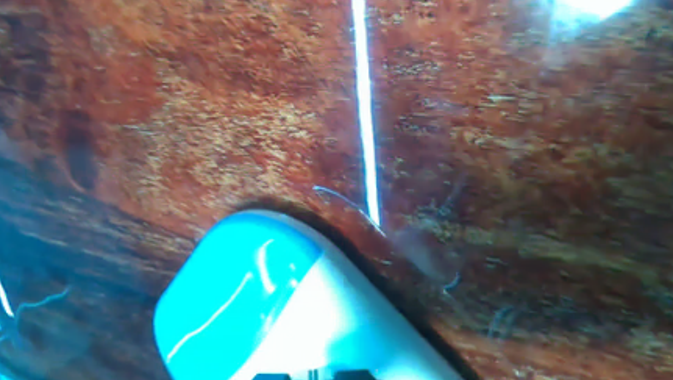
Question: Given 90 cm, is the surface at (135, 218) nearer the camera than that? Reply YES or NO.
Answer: YES

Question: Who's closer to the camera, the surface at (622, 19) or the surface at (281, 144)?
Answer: The surface at (622, 19)

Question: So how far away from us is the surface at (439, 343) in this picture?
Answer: ~28.4 cm

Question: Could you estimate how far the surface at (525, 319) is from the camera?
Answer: ~25.3 cm

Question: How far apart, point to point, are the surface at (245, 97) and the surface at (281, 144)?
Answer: ~2.4 cm

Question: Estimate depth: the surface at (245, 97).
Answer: ~28.2 cm

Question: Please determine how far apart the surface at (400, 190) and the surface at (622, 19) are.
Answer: ~9.8 cm

